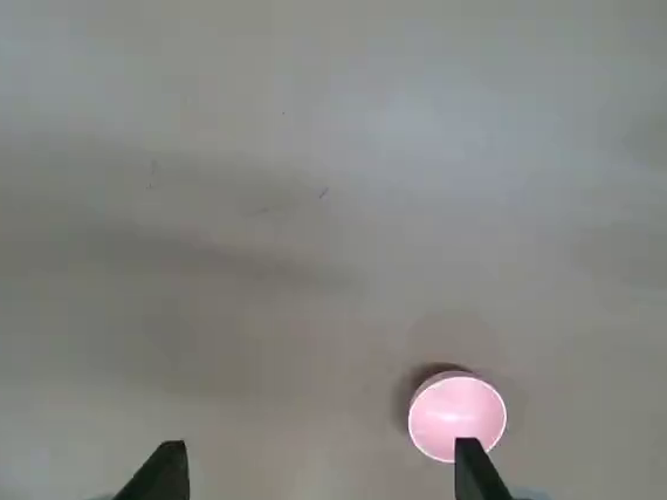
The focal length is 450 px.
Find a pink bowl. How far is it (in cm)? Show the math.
Pixel: (454, 406)
Edges: (408, 416), (506, 416)
Apparent size = 506 − 408 = 98 px
True size ≈ 11.9 cm
Depth = focal length × true size ÷ apparent size = 450 × 11.9 ÷ 98 = 54.6 cm
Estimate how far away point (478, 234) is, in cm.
54.1
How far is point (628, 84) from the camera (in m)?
0.49
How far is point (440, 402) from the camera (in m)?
0.58
